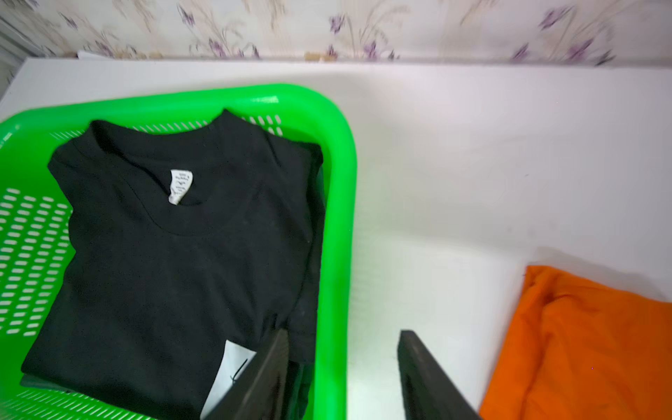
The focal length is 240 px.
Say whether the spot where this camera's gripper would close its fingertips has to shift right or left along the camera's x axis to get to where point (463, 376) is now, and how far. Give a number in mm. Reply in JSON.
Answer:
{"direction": "right", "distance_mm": 100}

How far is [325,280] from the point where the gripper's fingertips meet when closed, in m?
0.04

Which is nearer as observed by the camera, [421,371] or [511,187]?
[421,371]

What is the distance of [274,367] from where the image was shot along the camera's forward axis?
0.09 meters

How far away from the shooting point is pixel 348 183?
147mm

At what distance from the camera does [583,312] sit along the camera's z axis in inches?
6.60

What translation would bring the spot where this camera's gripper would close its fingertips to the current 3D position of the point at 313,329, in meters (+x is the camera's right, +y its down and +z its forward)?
(-0.020, 0.034, 0.083)

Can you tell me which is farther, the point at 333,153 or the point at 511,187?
the point at 511,187

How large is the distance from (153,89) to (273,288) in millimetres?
356

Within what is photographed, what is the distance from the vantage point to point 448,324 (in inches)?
7.88

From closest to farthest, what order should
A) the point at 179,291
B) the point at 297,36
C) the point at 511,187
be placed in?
1. the point at 179,291
2. the point at 511,187
3. the point at 297,36

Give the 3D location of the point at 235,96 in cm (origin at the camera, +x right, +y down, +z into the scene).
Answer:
(-7.9, -8.0, 18.1)

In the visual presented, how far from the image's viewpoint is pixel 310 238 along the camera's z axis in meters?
0.19

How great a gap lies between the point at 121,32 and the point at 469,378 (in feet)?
2.04

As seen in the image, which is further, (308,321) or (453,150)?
(453,150)

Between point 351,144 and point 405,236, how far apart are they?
0.11 metres

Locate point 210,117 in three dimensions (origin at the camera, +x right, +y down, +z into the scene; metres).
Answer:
(-0.105, -0.069, 0.193)

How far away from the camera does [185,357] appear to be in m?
0.18

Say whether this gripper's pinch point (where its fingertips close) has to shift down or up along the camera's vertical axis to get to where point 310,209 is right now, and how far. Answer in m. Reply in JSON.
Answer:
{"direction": "up", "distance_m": 0.050}

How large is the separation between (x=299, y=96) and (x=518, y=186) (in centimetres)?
21.2

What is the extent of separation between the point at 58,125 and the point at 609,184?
50.0cm

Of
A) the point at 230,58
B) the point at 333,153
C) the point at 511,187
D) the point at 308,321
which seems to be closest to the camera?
the point at 333,153

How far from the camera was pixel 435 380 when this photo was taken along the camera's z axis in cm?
6.8

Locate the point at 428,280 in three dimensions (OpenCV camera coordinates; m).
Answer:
(0.081, 0.060, 0.213)

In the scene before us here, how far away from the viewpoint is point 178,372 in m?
0.18

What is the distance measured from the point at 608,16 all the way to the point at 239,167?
383mm

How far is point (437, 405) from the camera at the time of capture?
6.3 cm
